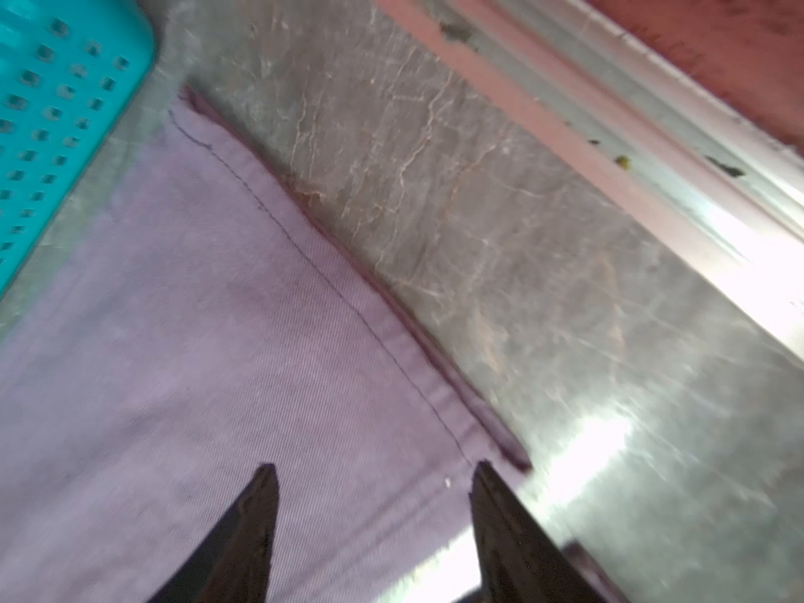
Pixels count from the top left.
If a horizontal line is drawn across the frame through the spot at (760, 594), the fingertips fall above it.
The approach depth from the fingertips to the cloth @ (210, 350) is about 0.076 meters.
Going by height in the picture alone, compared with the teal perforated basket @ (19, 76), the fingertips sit lower.
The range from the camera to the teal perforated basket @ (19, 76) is 0.123 meters.
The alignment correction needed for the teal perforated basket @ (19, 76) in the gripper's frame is 0.130 meters to the left and 0.100 meters up.
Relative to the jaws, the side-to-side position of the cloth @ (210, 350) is 0.080 meters to the left.
